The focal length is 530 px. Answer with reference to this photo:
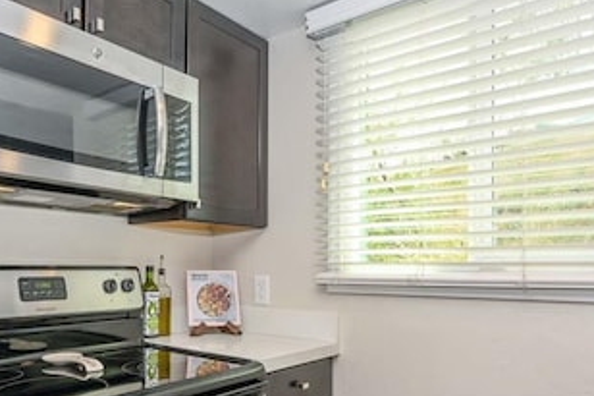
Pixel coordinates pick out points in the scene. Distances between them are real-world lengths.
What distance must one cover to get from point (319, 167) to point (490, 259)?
73 centimetres

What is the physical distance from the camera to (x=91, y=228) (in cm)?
185

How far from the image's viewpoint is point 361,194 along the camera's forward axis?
6.51 feet

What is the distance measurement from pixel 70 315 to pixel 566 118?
63.2 inches

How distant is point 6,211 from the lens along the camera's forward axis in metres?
1.60

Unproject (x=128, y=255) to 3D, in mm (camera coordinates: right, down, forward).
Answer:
(-651, 226, 1969)

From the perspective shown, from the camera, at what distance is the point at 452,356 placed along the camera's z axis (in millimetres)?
1732

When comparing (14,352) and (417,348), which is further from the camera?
(417,348)

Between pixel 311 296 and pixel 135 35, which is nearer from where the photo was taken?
pixel 135 35

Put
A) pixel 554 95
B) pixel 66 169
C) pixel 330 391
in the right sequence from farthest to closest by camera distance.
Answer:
pixel 330 391
pixel 554 95
pixel 66 169

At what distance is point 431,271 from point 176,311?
103 centimetres

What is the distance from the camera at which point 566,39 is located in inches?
65.3

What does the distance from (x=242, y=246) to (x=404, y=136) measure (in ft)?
2.71

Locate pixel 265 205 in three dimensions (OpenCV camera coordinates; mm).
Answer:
(-141, 42, 2202)

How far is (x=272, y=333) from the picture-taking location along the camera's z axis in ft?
6.97

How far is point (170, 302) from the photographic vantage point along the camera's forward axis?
209 centimetres

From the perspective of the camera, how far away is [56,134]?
134cm

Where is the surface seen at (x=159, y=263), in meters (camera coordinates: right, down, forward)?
(-0.57, 0.27, 2.10)

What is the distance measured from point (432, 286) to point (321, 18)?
104cm

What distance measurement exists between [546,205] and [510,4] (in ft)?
2.05

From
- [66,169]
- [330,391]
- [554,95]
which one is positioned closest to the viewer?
[66,169]

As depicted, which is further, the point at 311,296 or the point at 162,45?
the point at 311,296

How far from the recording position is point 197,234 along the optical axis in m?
2.31
